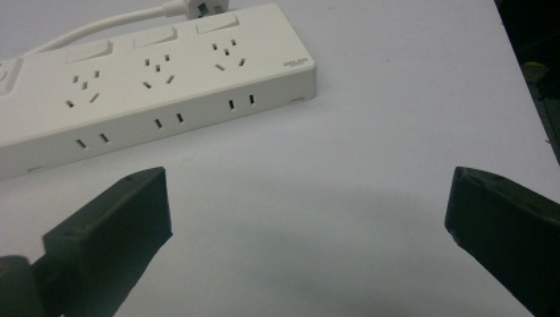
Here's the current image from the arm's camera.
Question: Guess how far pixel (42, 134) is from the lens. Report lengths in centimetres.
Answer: 15.1 cm.

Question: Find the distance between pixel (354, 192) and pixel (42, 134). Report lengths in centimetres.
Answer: 16.7 cm.

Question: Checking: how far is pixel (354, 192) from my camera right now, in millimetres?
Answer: 147 mm.

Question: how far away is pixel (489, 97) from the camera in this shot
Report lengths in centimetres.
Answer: 18.1 cm.

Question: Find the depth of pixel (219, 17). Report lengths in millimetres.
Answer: 208 mm.

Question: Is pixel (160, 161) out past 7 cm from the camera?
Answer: Yes.

